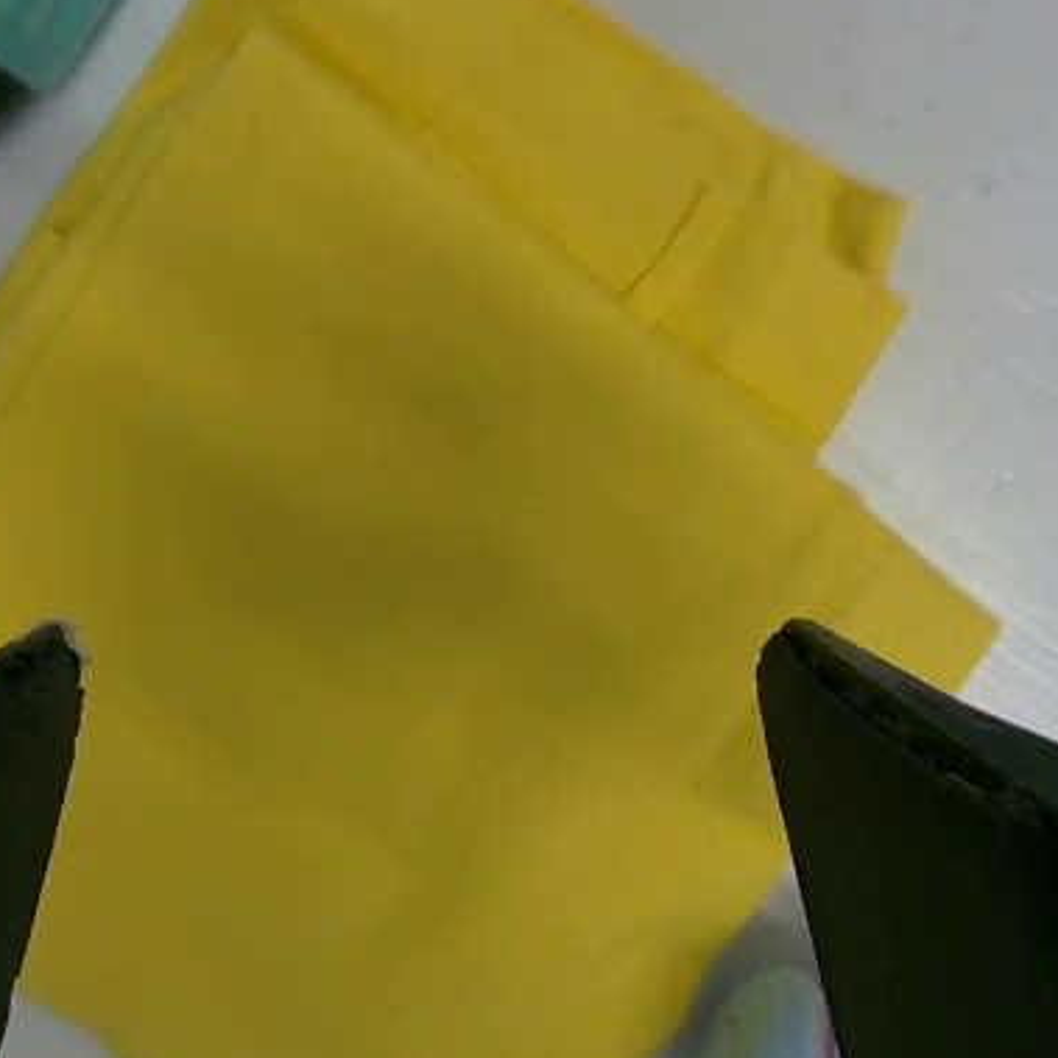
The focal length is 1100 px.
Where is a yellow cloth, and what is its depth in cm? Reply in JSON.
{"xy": [411, 498], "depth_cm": 28.8}
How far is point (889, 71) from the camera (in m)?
0.294
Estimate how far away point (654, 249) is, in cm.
28.6
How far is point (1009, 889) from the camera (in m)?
0.085
